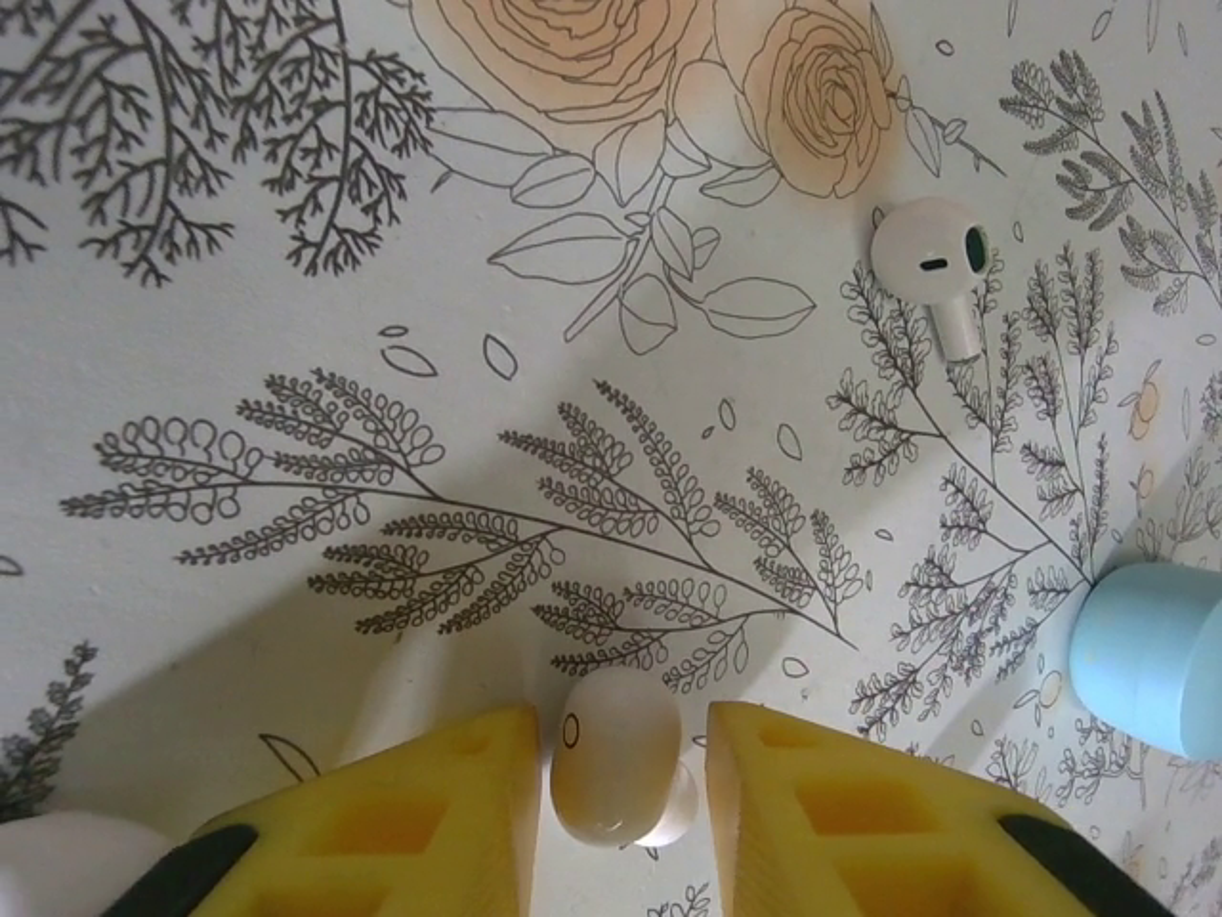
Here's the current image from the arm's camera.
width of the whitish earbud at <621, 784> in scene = 15 mm
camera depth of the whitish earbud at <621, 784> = 87 mm
